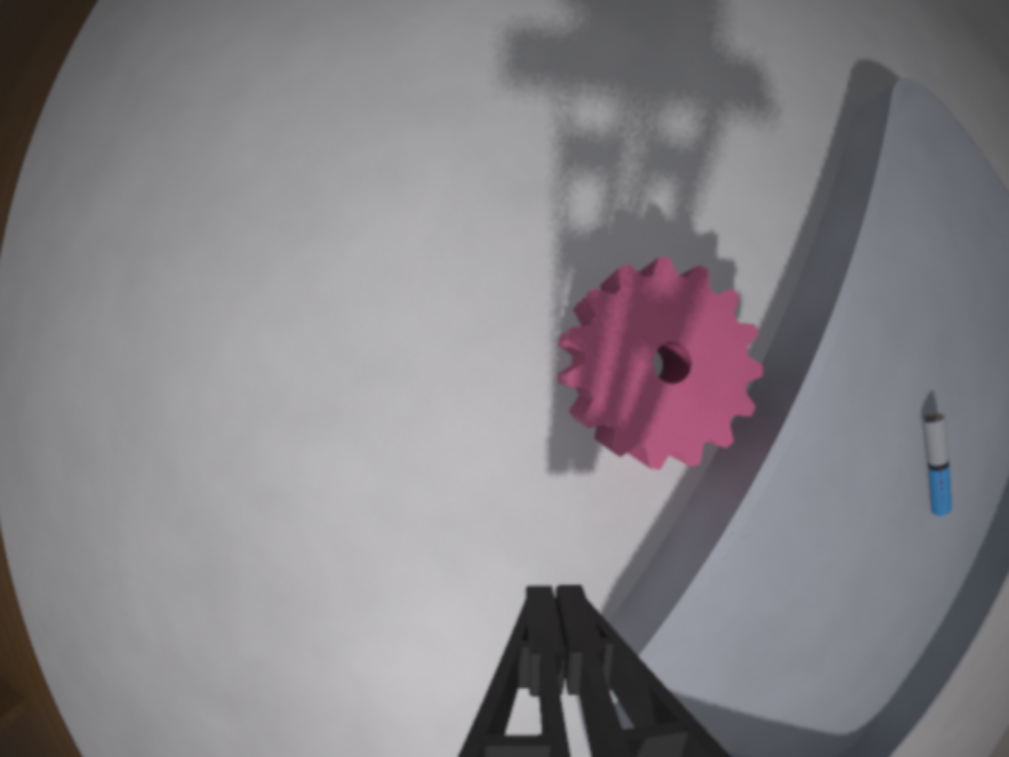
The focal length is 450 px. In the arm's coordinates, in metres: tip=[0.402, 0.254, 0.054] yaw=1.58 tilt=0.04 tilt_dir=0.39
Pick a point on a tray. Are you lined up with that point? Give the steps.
Tray: pixel (850, 490)
Spot straight below the gripper: (543, 555)
Offset right in the image ≈ 0.115 m
Offset up in the image ≈ 0.017 m
Image right, in the arm's axes = (cos(yaw), sin(yaw)) = (cos(1.58), sin(1.58)) = (-0.009, 1.000)
Image up, in the arm's axes = (-sin(yaw), cos(yaw)) = (-1.000, -0.009)
Move = offset right * image right + offset up * image up = 0.115 * (-0.009, 1.000) + 0.017 * (-1.000, -0.009) = (-0.018, 0.115) m
New position = tip + move = (0.402, 0.254) + (-0.018, 0.115) = (0.384, 0.369) m
Distance to move = sqrt((-0.018)^2 + 0.115^2) = 0.116 m
Lined up (within 0.02 m)? 0.116 >= 0.02, so no
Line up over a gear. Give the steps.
Gear: pixel (628, 364)
Spot straight below the gripper: (543, 555)
Offset right in the image ≈ 0.019 m
Offset up in the image ≈ 0.059 m
Image right, in the arm's axes = (cos(yaw), sin(yaw)) = (cos(1.58), sin(1.58)) = (-0.009, 1.000)
Image up, in the arm's axes = (-sin(yaw), cos(yaw)) = (-1.000, -0.009)
Move = offset right * image right + offset up * image up = 0.019 * (-0.009, 1.000) + 0.059 * (-1.000, -0.009) = (-0.059, 0.018) m
New position = tip + move = (0.402, 0.254) + (-0.059, 0.018) = (0.343, 0.272) m
Distance to move = sqrt((-0.059)^2 + 0.018^2) = 0.062 m
Lined up before the move (within 0.02 m)? 0.062 >= 0.02, so no
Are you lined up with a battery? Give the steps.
Battery: pixel (938, 463)
Spot straight below the gripper: (543, 555)
Offset right in the image ≈ 0.163 m
Offset up in the image ≈ 0.026 m
Image right, in the arm's axes = (cos(yaw), sin(yaw)) = (cos(1.58), sin(1.58)) = (-0.009, 1.000)
Image up, in the arm's axes = (-sin(yaw), cos(yaw)) = (-1.000, -0.009)
Move = offset right * image right + offset up * image up = 0.163 * (-0.009, 1.000) + 0.026 * (-1.000, -0.009) = (-0.027, 0.163) m
New position = tip + move = (0.402, 0.254) + (-0.027, 0.163) = (0.375, 0.417) m
Distance to move = sqrt((-0.027)^2 + 0.163^2) = 0.165 m
Lined up (within 0.02 m)? 0.165 >= 0.02, so no
